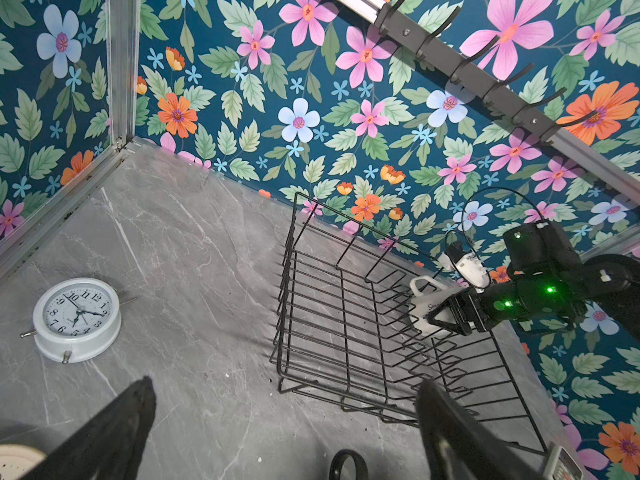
whether the spot at pixel (x=486, y=59) is farther from the viewer than the spot at pixel (x=280, y=396)
Yep.
Need to know if the spot at pixel (x=123, y=400) is further from the camera than the spot at pixel (x=125, y=150).
Nope.
Need depth of the spot at pixel (x=87, y=306) from the camera. (in mm)
291 mm.
Depth of the spot at pixel (x=579, y=269) from the viewer (mm)?
404 mm.
the depth at the spot at pixel (x=303, y=172) (mm)?
656 mm.
Next, the distance between the spot at pixel (x=280, y=396) and the spot at pixel (x=87, y=306). (in mm)
282 mm.
